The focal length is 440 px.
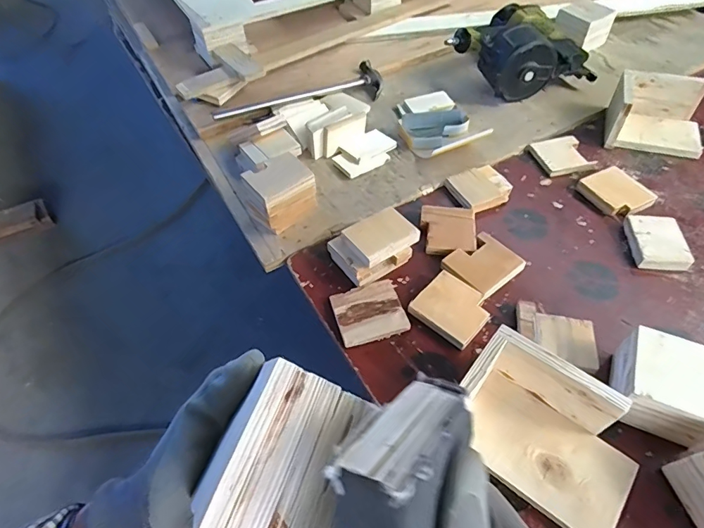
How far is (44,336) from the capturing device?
1.242 m

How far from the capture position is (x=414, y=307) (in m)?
0.600

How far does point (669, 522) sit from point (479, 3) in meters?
1.116

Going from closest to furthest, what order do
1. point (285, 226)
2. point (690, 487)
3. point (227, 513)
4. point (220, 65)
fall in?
point (227, 513)
point (690, 487)
point (285, 226)
point (220, 65)

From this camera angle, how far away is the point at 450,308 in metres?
0.596

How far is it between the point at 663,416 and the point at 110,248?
1511 mm

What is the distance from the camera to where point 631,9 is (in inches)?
42.04

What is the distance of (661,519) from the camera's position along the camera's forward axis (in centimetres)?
45.4

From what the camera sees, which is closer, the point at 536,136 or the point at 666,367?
the point at 666,367

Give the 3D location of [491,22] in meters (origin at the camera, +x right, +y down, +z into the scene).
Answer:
(0.309, -0.537, 0.981)

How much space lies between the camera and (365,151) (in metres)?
0.802

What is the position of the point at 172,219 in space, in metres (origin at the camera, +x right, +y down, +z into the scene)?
(-0.598, -0.149, 1.475)

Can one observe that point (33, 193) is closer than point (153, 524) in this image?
No

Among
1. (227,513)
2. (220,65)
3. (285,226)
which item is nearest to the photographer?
(227,513)

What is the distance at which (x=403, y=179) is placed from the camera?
77.4cm

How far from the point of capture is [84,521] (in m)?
0.283

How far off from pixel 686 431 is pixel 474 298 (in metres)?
0.265

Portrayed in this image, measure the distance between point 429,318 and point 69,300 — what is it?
3.920ft

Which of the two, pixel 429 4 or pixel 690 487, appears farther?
pixel 429 4

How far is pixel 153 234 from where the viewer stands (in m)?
1.461

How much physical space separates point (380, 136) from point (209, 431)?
26.41 inches

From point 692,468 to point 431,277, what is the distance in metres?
0.351

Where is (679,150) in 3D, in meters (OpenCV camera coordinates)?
(0.567, -0.197, 0.766)
